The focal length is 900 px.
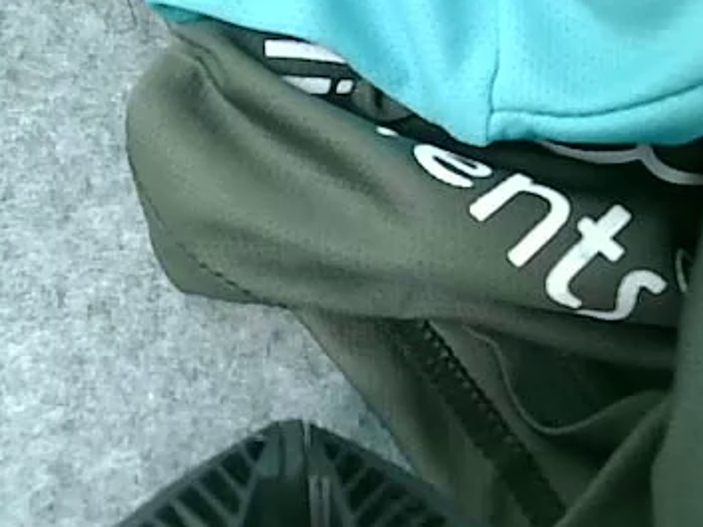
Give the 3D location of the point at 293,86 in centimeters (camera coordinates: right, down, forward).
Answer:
(-0.9, -2.7, 13.6)

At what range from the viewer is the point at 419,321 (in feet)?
0.500

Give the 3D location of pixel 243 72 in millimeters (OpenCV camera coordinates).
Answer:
(-16, -29, 136)

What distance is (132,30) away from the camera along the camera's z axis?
0.591ft

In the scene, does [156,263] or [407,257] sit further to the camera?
[156,263]

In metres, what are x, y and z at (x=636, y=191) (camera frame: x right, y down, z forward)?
(0.041, -0.010, 0.131)

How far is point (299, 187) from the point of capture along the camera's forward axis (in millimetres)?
133

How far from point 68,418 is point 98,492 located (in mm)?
14

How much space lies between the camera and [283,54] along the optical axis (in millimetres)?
137

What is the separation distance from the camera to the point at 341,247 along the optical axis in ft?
0.425

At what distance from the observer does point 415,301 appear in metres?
0.133

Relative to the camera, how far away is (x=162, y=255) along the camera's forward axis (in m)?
0.160

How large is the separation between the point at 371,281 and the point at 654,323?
0.041 meters

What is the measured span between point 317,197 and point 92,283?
55 millimetres

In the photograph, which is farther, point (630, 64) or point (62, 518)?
point (62, 518)

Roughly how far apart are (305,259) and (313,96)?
2.5 cm

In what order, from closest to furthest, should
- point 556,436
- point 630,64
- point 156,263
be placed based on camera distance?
point 630,64
point 556,436
point 156,263

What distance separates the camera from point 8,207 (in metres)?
0.169

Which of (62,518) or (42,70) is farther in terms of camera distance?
(42,70)

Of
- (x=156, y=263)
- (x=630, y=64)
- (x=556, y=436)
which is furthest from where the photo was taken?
(x=156, y=263)

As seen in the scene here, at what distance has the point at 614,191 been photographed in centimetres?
13.1

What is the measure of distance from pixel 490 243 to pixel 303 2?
43 mm
